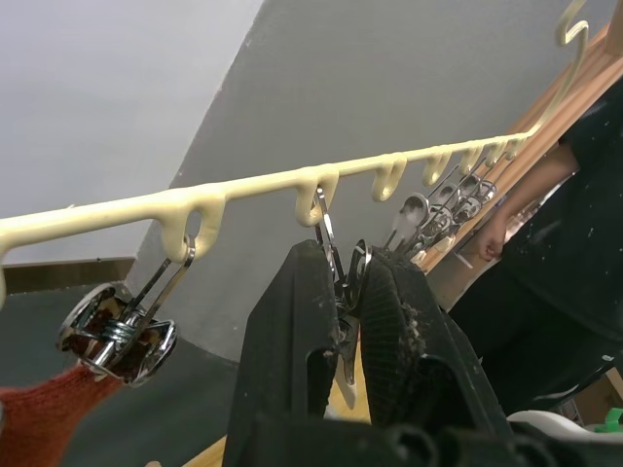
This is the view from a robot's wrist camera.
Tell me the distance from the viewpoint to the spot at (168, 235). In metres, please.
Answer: Roughly 0.086 m from the viewpoint.
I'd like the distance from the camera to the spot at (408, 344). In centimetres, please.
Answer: 6.6 cm.
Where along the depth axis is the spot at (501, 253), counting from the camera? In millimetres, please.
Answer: That's 901 mm.
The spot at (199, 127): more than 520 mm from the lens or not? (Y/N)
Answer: Y
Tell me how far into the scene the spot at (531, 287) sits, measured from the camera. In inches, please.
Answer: 33.0 in or so.
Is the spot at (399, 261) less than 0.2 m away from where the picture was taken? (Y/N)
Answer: Y
